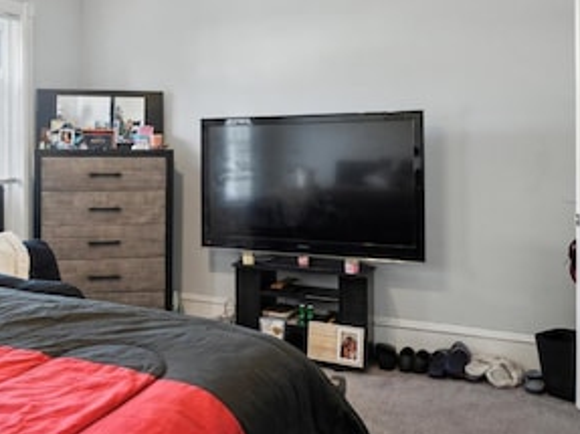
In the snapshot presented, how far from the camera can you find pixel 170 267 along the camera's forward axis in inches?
167

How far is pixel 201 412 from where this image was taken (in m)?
1.19

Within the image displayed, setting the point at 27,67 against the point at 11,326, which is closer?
the point at 11,326

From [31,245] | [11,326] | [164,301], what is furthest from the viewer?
[164,301]

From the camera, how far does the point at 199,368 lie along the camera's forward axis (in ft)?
4.49

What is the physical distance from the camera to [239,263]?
414 centimetres

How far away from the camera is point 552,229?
3876 mm

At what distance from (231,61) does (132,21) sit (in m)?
0.88

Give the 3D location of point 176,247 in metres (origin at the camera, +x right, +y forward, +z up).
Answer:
(-0.84, 4.60, -0.22)

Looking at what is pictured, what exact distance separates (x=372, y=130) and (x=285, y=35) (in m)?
0.95

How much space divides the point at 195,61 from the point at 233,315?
71.1 inches

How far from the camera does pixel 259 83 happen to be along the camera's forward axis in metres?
4.28

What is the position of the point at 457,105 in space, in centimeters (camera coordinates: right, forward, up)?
(94, 394, 66)

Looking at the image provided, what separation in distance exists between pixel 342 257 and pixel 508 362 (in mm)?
1026

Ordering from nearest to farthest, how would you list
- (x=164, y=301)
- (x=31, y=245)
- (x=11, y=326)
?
(x=11, y=326), (x=31, y=245), (x=164, y=301)

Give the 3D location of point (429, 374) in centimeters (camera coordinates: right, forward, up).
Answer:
(73, 388, -86)

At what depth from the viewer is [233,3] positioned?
14.1 feet

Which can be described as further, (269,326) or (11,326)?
(269,326)

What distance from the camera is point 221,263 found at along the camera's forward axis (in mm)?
4534

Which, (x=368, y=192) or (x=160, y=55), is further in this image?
(x=160, y=55)

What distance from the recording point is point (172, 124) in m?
4.52

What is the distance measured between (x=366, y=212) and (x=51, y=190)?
195cm

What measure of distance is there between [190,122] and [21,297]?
276 cm
